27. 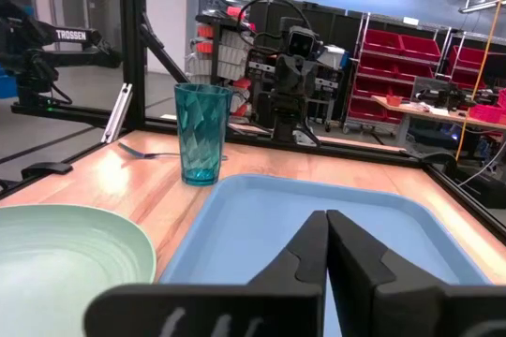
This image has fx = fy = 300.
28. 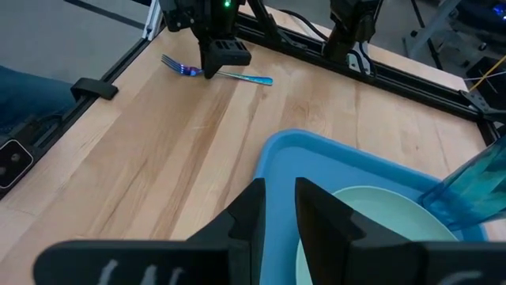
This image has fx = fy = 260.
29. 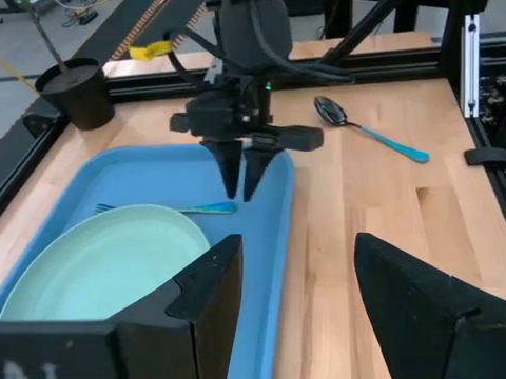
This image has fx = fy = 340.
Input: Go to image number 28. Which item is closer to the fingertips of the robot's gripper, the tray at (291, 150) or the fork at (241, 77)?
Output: the tray
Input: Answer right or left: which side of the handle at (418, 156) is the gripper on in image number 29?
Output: left
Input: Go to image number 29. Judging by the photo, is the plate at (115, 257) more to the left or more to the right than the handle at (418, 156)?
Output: left
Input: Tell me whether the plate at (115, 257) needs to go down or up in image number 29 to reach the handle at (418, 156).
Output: up
